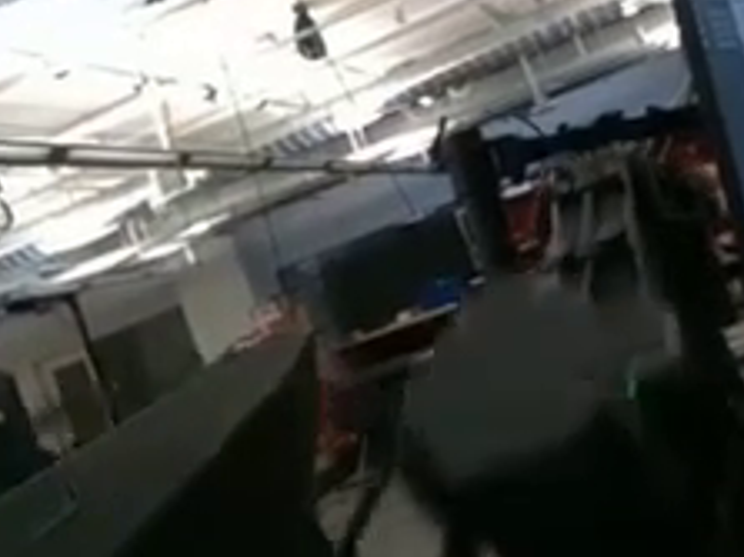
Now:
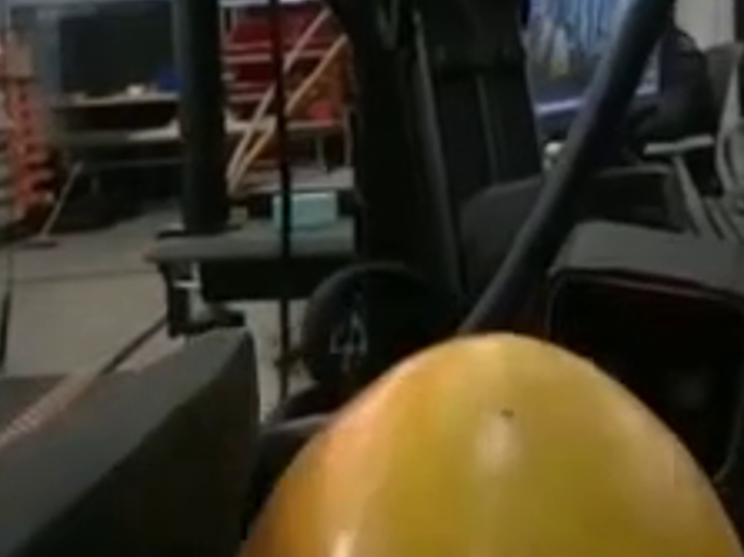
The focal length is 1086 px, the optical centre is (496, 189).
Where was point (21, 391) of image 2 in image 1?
out of view
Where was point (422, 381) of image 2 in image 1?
moved
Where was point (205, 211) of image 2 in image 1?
hidden
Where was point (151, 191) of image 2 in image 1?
hidden
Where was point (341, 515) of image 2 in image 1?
moved
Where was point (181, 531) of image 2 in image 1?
on the gripper
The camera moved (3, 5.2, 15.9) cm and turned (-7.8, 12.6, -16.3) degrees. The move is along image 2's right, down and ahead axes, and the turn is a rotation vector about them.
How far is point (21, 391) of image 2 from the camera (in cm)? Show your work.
Same point in image 1: out of view, so can't triangulate
Estimated depth ≈ 351.0 cm
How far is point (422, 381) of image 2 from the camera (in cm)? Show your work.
Same point in image 1: it moved, so can't triangulate
Estimated depth ≈ 9.2 cm
